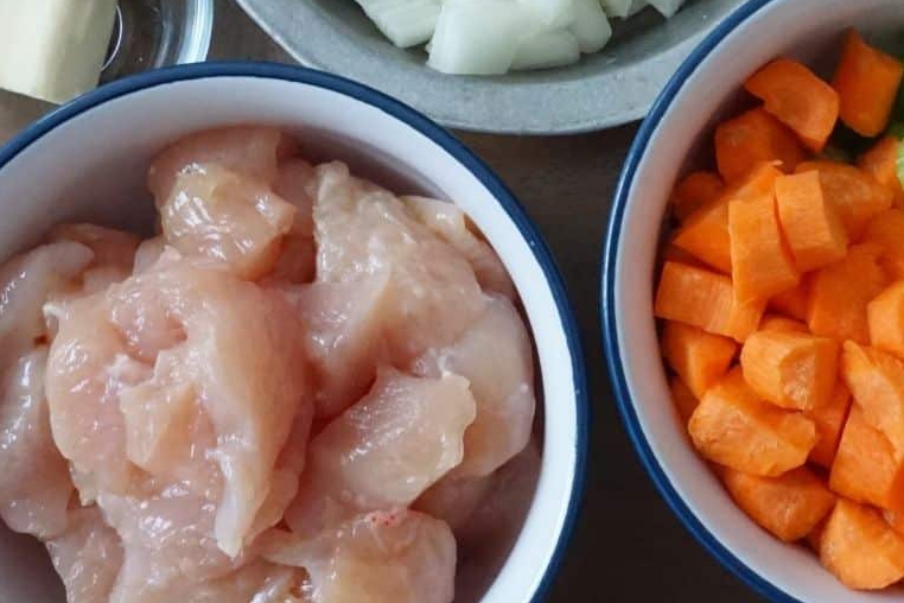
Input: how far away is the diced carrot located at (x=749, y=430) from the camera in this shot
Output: 40.2 cm.
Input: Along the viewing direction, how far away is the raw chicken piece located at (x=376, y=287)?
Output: 38.7 cm.
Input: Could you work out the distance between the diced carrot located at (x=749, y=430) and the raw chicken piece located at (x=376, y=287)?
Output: 8.3 cm.
